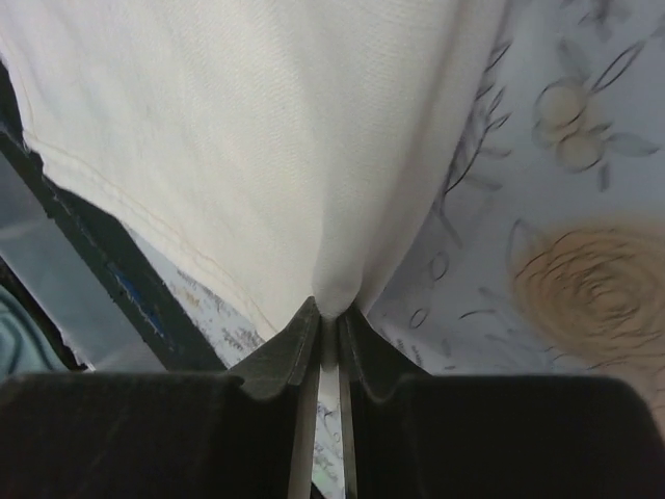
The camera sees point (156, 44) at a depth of 14.0 centimetres.
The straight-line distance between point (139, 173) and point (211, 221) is 4.8 centimetres.
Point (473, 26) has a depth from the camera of 8.4 centimetres.
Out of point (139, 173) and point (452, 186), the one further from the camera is point (139, 173).
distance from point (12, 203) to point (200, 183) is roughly 36.5 centimetres
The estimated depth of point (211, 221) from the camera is 18.0 centimetres.
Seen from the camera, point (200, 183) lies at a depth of 16.9 centimetres.
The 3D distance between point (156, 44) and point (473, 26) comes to 11.0 centimetres.
